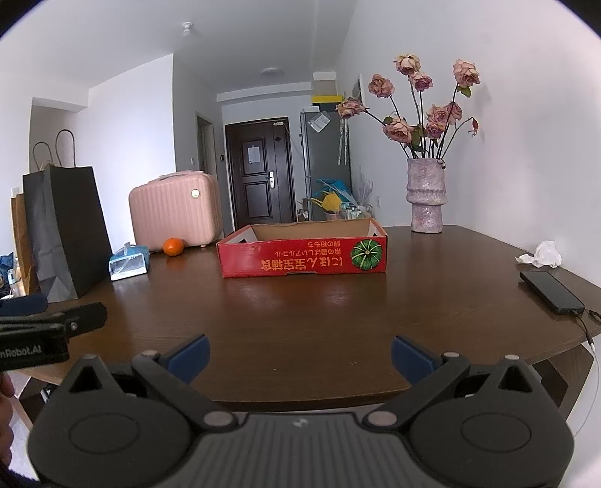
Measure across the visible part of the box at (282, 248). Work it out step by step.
Physical size ≈ 32.1 cm
Edges: (218, 252), (387, 244)
Size in pixels = √((387 - 218)² + (252 - 244)²) = 169 px
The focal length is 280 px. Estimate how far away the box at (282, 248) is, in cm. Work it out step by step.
Depth = focal length × physical size / size in pixels = 280 × 32.1 / 169 = 53.2 cm
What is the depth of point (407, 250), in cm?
65.3
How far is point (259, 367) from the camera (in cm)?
27.5
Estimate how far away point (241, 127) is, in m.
4.571
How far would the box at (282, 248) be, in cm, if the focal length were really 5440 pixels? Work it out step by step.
Depth = focal length × physical size / size in pixels = 5440 × 32.1 / 169 = 1033.3 cm
